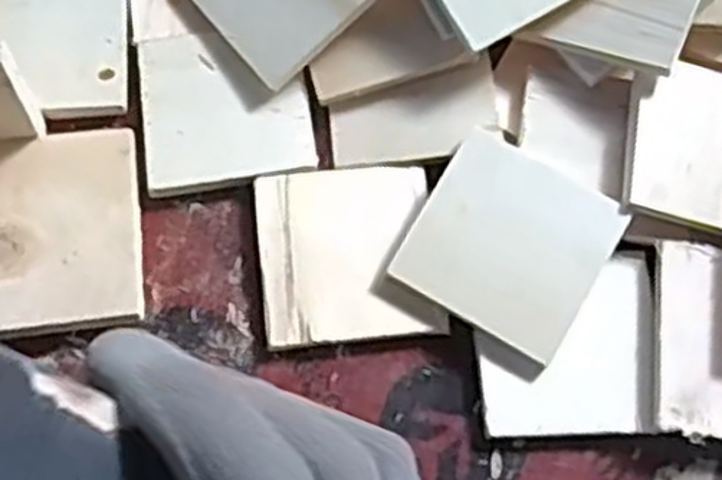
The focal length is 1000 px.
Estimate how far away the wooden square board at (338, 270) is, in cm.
51.0
